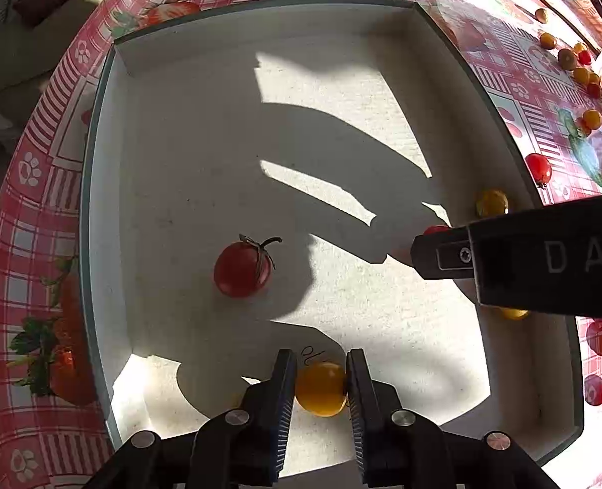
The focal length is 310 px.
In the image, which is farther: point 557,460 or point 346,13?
point 346,13

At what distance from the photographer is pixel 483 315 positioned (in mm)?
136

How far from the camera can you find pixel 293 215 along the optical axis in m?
0.148

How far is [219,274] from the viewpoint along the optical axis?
4.81 inches

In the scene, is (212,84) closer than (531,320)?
No

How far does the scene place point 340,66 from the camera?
180 mm

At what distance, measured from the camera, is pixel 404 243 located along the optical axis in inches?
5.72

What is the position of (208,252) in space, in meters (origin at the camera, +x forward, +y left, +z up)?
(0.142, 0.044, -0.003)

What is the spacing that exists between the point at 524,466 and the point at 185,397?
0.437 ft

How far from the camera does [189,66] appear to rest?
0.179 meters

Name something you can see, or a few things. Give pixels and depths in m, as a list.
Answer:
- yellow tomato (320,389): 0.109 m
- tray (118,217): 0.145 m

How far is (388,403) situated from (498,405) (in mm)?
92

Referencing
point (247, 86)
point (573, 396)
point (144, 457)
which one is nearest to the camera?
point (144, 457)

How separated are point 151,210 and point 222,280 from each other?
0.063m

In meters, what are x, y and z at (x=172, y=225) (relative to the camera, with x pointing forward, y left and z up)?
(0.146, 0.064, 0.011)

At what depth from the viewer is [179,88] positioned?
0.173 m

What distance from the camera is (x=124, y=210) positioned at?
14.8 centimetres

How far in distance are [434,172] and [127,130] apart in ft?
0.600
